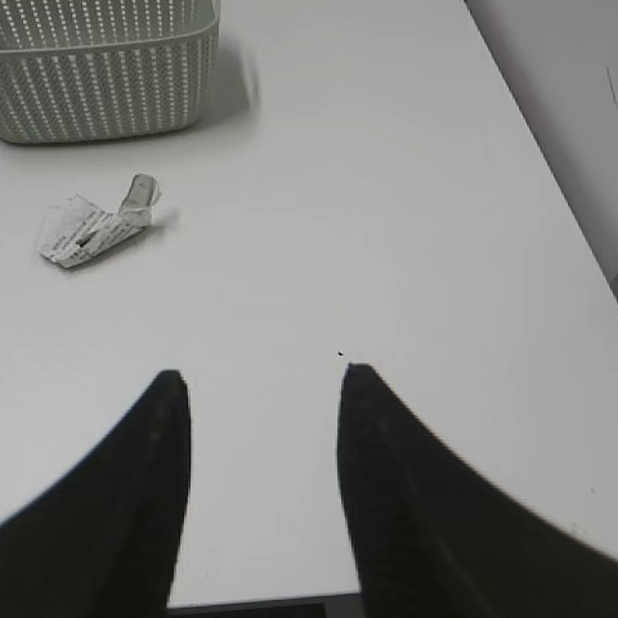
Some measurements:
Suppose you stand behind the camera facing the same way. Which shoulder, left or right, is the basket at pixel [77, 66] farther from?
right
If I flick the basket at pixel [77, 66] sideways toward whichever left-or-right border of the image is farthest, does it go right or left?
right
